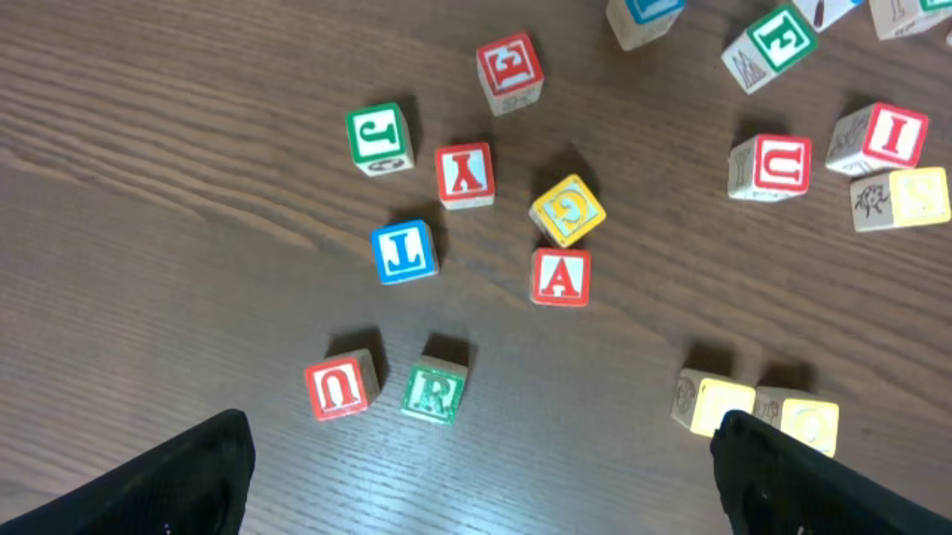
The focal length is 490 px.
Set the gripper width for the yellow-topped cube at x=567, y=213: how wide is it? -> 3 cm
Quick check: the red-lettered cube at x=464, y=162 wider than 6.5 cm? Yes or no? -> no
In this picture, how far from the camera is the red-lettered cube at x=464, y=162? -> 26 cm
